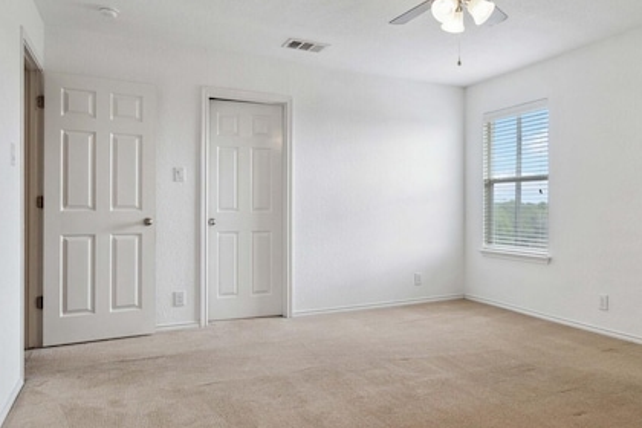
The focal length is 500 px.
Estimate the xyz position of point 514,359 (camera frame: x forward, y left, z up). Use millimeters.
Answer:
(3410, -1378, -1039)

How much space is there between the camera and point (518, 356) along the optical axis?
11.4 feet

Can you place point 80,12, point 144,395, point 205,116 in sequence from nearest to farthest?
point 144,395 → point 80,12 → point 205,116

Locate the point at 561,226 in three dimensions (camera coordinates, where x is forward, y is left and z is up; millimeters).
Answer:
(4513, -2271, -124)

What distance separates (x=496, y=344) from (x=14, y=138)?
3.50 metres

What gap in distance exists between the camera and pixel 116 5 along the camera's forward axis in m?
3.72

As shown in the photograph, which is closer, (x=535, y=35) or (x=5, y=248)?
(x=5, y=248)

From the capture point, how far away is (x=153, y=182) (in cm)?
437

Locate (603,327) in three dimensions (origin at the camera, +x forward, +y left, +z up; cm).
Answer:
(407, -243, -98)

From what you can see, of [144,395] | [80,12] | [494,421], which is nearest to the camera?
[494,421]

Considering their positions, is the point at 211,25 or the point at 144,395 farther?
the point at 211,25

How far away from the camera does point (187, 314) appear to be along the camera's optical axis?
4546mm

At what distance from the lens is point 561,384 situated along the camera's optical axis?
2.91 metres

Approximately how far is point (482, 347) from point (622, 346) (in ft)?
3.68

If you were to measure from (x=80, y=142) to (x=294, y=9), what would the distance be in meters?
1.99

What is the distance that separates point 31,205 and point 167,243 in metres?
1.03

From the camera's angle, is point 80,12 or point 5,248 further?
point 80,12

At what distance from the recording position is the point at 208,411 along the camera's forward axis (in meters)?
2.68

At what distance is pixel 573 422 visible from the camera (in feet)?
7.78

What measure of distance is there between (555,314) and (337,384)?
2590 millimetres

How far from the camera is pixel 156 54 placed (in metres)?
4.46

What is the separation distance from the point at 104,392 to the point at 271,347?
1239 mm

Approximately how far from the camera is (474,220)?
564cm
